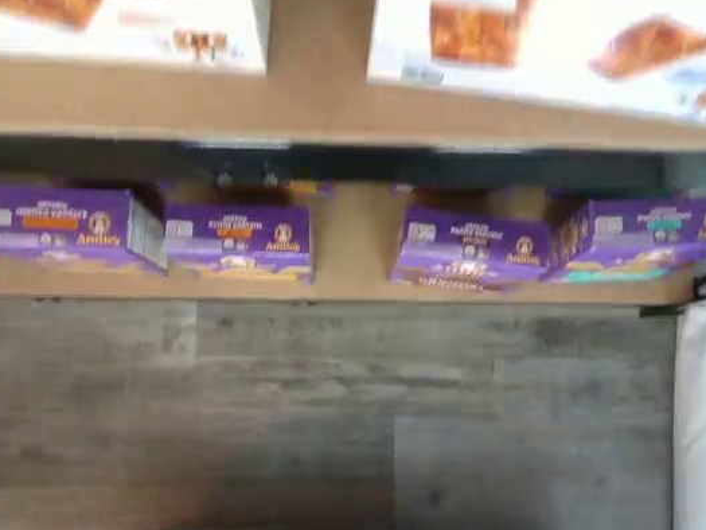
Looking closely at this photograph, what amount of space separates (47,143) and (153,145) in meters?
0.041

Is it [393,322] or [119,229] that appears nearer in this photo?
[119,229]

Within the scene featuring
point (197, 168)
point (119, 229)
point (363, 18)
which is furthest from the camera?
point (119, 229)

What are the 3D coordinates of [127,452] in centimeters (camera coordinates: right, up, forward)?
(-28.0, -23.3, 100.0)

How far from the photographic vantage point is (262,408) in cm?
101.0

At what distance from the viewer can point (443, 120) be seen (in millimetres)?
306

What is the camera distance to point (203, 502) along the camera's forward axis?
99.3cm

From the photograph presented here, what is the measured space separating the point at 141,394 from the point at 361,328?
0.287 meters

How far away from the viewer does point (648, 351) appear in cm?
102.7

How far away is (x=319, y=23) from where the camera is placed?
0.309 metres

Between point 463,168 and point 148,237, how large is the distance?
56.9 cm

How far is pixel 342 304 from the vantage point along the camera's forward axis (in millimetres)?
1028

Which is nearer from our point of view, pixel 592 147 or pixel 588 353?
pixel 592 147

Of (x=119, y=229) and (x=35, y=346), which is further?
(x=35, y=346)

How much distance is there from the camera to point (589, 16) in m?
0.232

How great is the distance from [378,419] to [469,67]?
2.543 feet

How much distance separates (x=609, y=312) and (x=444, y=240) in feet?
1.210

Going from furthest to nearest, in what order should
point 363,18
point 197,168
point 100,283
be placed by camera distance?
point 100,283
point 197,168
point 363,18

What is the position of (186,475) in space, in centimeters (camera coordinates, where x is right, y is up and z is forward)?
(-20.7, -26.1, 99.7)

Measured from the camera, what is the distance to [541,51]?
25.9cm

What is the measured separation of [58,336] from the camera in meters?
1.015

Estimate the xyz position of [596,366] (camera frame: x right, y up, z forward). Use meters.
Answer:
(0.306, -0.128, 1.023)

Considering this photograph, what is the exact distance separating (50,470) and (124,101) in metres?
0.812
